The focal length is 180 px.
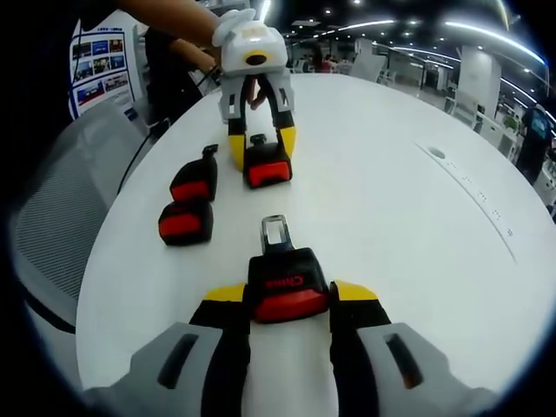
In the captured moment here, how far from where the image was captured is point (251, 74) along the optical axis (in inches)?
7.87

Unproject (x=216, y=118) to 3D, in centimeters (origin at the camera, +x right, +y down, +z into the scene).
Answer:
(-18.7, -24.3, 45.0)

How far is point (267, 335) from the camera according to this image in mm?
97

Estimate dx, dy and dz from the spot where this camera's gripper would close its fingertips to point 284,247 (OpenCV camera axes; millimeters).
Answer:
(-3, -30, 12)

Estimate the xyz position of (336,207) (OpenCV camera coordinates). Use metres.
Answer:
(0.052, 0.002, 0.176)

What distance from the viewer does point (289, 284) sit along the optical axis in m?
0.105

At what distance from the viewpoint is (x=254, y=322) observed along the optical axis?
104mm

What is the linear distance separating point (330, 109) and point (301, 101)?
0.409 ft

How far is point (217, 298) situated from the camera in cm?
8.3

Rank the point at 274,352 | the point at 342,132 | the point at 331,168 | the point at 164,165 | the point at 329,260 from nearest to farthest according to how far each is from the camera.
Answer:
the point at 274,352 < the point at 329,260 < the point at 331,168 < the point at 164,165 < the point at 342,132

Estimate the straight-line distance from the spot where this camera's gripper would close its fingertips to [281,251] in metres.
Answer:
0.029

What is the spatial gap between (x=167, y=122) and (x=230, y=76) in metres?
1.348

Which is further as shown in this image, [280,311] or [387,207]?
[387,207]

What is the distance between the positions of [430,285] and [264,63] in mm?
274

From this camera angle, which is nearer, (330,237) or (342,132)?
(330,237)

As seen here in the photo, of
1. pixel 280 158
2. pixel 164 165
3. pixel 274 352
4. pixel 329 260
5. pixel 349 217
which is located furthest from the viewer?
pixel 164 165

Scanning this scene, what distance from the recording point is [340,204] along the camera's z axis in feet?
0.587

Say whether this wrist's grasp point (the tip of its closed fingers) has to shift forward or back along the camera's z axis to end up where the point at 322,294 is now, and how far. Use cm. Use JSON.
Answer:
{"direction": "back", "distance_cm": 2.6}

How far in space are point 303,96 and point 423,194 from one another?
53.5 cm

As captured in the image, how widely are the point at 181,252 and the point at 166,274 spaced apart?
0.027m

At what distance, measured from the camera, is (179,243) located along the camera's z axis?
0.150 m

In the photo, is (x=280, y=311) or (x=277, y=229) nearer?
(x=280, y=311)

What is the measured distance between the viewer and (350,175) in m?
0.214

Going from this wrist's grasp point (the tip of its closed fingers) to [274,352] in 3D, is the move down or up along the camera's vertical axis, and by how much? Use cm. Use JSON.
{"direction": "down", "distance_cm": 3.1}

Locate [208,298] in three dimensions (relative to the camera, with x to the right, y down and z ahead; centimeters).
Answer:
(-3.9, 4.8, 8.1)

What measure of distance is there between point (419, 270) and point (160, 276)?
0.224 m

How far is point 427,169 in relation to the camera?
220mm
